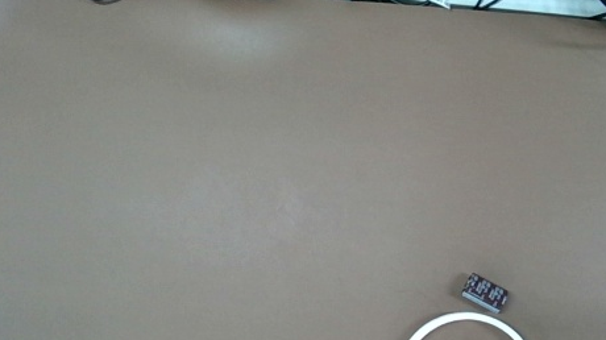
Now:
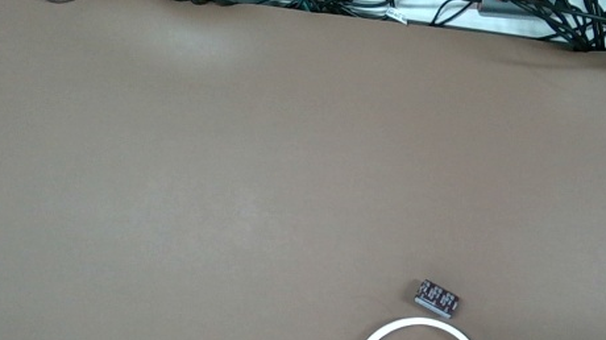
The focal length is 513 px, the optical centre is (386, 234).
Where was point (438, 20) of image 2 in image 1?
[482, 3]
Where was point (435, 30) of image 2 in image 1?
[479, 14]
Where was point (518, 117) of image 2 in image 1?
[569, 102]
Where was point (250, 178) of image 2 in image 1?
[293, 172]
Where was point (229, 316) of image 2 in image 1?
[275, 311]
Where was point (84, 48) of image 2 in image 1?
[130, 47]
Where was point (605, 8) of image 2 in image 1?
out of view
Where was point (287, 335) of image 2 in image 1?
[333, 330]
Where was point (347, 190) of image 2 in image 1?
[390, 182]
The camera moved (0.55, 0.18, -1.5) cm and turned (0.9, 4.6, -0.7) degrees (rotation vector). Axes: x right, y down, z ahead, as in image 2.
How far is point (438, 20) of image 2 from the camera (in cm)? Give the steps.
Same point in image 1: (482, 3)
Lens distortion: small
Corrected for the turn = (482, 3) rotated by (-0.9, -4.6, 0.7) degrees = (442, 16)
Disparity in x = 442 - 438 = 4 px, too small to triangulate
Estimated depth: about 66.6 cm
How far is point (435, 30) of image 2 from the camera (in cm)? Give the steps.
Same point in image 1: (479, 14)
Lens distortion: small
Corrected for the turn = (479, 14) rotated by (-0.9, -4.6, 0.7) degrees = (439, 27)
Disparity in x = 439 - 435 = 4 px, too small to triangulate
Estimated depth: about 65.9 cm
